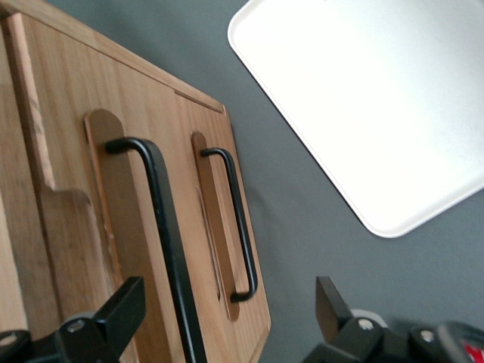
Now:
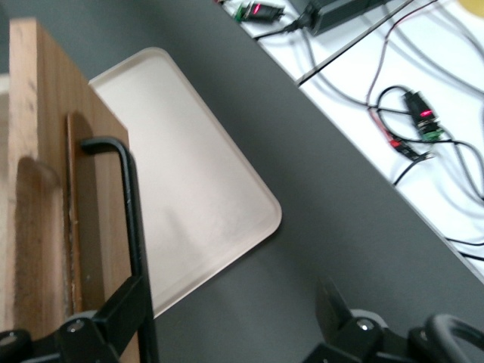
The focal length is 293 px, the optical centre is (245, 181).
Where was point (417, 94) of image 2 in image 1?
out of view
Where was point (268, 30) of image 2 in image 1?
out of view
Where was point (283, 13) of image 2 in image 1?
out of view
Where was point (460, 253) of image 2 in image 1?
out of view
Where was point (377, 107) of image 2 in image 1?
out of view
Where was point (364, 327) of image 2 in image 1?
on the gripper
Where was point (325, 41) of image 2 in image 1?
out of view
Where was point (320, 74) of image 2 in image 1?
out of view
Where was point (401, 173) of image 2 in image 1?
out of view
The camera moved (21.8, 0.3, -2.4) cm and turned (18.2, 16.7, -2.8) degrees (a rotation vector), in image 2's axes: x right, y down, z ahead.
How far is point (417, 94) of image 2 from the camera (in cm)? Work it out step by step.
Same point in image 1: out of view, so can't triangulate
Estimated depth ≈ 49.2 cm
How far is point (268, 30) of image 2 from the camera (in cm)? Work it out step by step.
Same point in image 1: out of view, so can't triangulate
Estimated depth ≈ 55.5 cm
